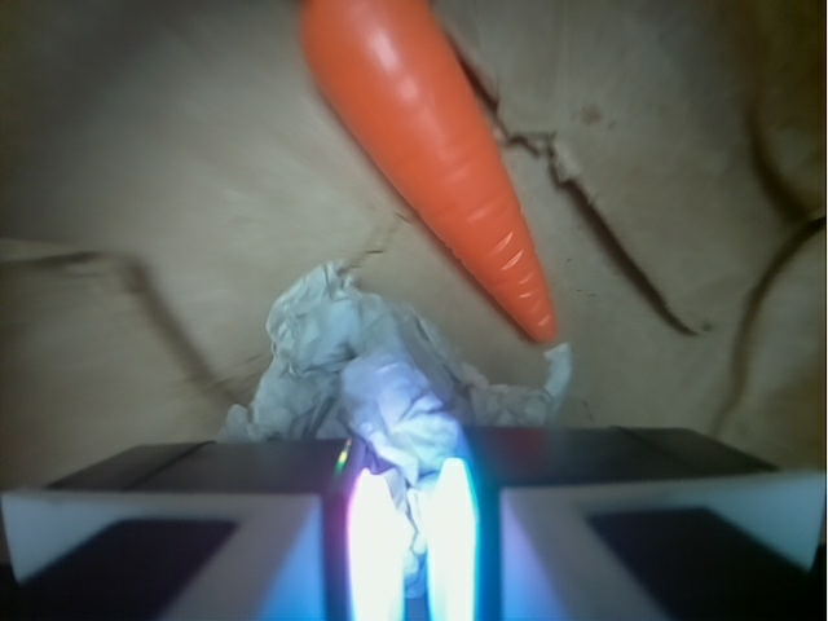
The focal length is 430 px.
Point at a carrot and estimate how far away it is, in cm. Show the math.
Position in the image: (383, 64)
Endpoints: (396, 186), (491, 136)
Size in the image = √((491 − 396)² + (186 − 136)²) = 107 px
Actual size ≈ 2.3 cm
Depth = focal length × actual size ÷ size in the image = 430 × 2.3 ÷ 107 = 9.2 cm
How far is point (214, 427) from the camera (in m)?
0.099
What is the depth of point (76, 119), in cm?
9.5
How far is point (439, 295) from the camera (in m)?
0.110
